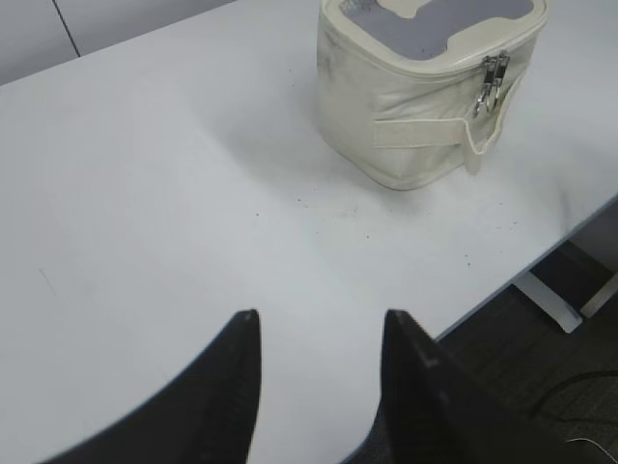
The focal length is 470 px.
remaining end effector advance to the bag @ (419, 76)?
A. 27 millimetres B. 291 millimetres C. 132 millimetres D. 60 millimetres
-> B. 291 millimetres
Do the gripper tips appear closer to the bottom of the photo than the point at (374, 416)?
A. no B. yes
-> A. no
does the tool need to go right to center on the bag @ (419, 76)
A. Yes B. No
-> A. Yes
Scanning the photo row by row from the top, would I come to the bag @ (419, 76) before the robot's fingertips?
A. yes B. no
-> A. yes
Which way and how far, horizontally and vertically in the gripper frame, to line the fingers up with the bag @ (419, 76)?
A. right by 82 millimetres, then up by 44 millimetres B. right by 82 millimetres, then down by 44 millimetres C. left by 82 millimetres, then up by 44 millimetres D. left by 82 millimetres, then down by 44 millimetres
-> A. right by 82 millimetres, then up by 44 millimetres
